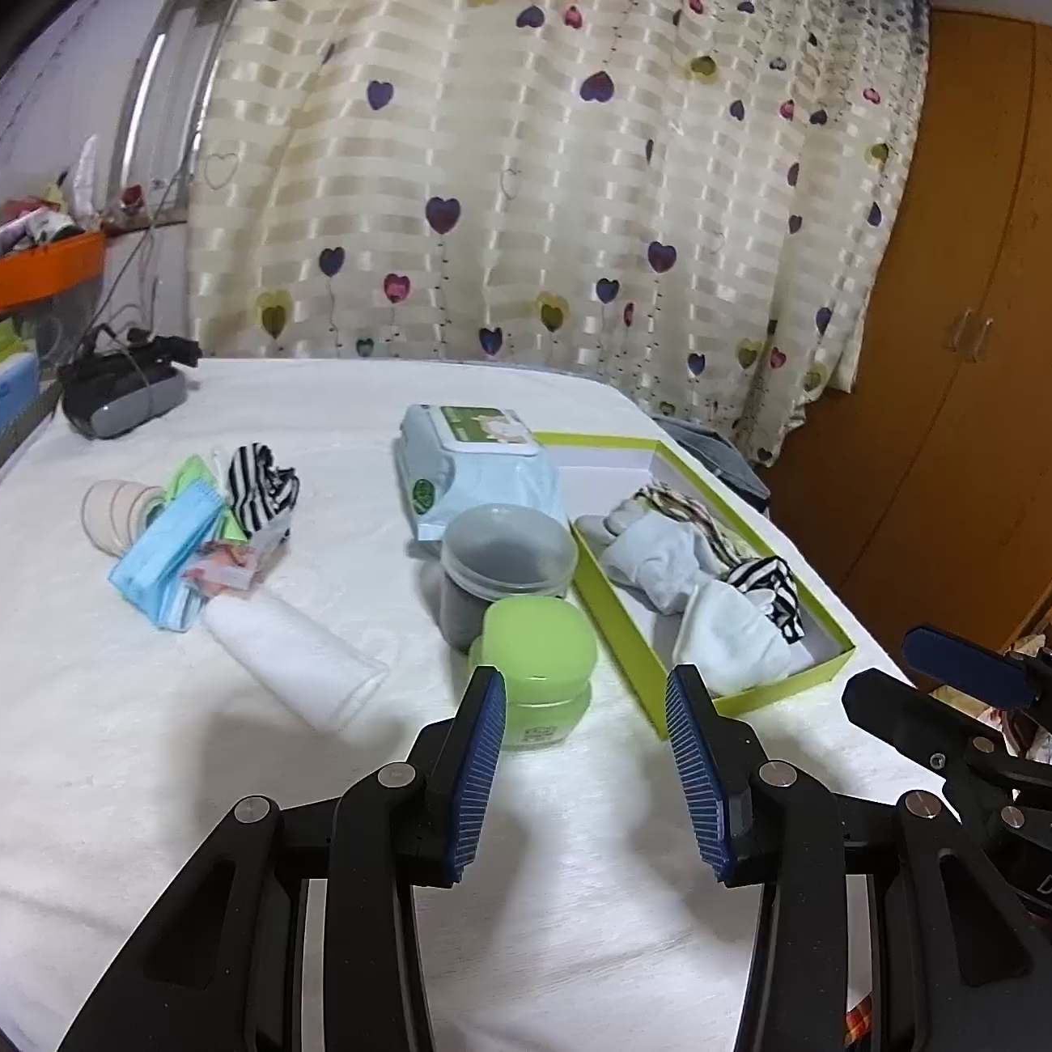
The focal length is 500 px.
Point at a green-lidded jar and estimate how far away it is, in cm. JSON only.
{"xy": [540, 641], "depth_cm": 20.2}
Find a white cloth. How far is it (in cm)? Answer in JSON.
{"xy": [729, 637], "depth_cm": 25.8}
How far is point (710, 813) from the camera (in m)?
0.075
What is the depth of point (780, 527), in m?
1.211
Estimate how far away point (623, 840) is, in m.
0.194
